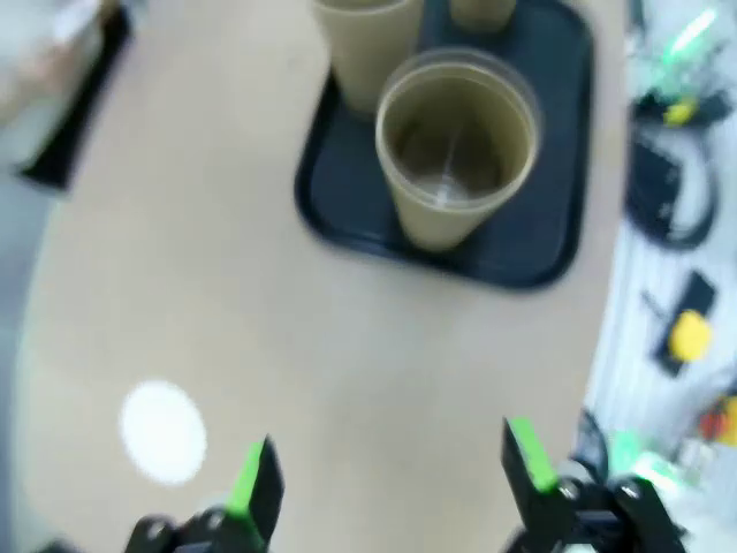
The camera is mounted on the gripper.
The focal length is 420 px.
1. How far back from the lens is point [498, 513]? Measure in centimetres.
34
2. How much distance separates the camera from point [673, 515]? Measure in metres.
0.30
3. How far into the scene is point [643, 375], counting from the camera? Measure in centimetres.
47
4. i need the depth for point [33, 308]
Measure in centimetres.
40
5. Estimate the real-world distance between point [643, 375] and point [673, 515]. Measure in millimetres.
210
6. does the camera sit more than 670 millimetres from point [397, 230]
No
